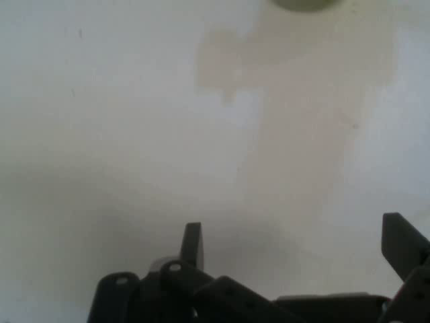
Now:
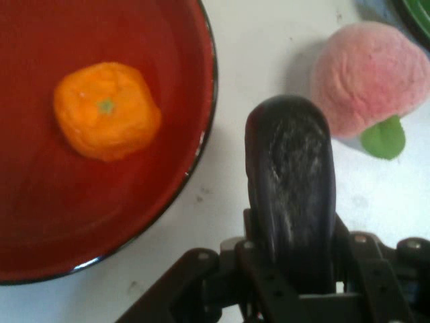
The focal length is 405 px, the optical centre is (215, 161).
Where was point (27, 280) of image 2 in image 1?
out of view
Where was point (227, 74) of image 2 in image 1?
out of view
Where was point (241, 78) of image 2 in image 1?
out of view
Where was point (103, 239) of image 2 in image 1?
out of view
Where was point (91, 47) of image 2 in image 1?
out of view
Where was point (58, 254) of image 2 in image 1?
out of view
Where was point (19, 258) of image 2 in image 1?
out of view
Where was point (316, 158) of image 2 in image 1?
out of view
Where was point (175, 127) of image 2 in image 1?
out of view
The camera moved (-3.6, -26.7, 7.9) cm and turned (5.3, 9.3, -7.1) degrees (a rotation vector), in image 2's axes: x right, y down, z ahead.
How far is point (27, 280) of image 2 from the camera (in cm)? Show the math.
In image 1: out of view, so can't triangulate
Estimated depth ≈ 25.0 cm
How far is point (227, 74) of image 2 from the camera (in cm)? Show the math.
In image 1: out of view, so can't triangulate
Estimated depth ≈ 29.5 cm
